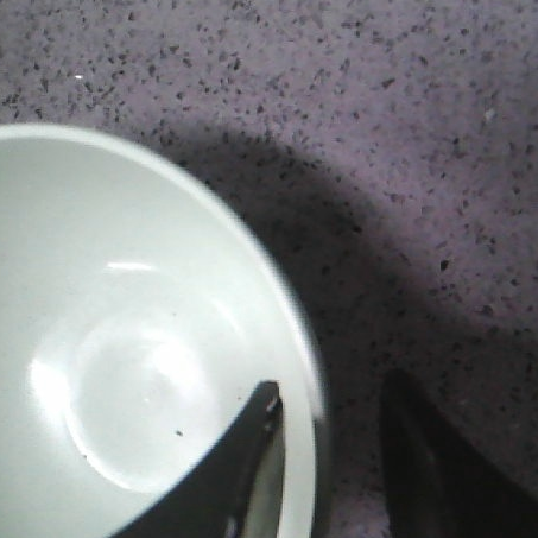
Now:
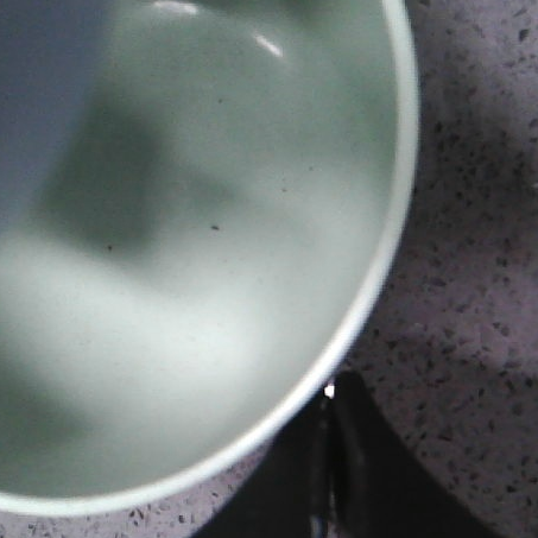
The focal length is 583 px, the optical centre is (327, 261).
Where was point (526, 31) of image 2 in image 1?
[446, 264]
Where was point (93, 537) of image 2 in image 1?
out of view
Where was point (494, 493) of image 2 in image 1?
out of view
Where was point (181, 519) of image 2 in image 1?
out of view
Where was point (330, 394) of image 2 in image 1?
on the gripper
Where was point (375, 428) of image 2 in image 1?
on the gripper
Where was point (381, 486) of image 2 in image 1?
on the gripper
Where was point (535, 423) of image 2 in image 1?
out of view
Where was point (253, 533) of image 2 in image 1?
on the gripper
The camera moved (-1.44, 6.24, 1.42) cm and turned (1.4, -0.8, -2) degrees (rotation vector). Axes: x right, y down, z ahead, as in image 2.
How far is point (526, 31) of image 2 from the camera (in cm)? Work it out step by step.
Same point in image 1: (446, 264)
Lens distortion: small
Corrected for the turn = (446, 264) rotated by (-1.4, 0.8, 2) degrees = (454, 283)
Shift in y = 283 − 31 = 252 px
Pixels from centre = 283 − 261 = 22 px
Depth = (focal length × move down − pixels from centre × move ahead) ÷ shift = (583 × 6.24 − 22 × 1.42) ÷ 252 = (3637.92 − 31.24) ÷ 252 = 3606.68 ÷ 252 = 14.3 cm
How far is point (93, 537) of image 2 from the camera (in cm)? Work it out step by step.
Same point in image 1: out of view, so can't triangulate
Estimated depth ≈ 16.0 cm
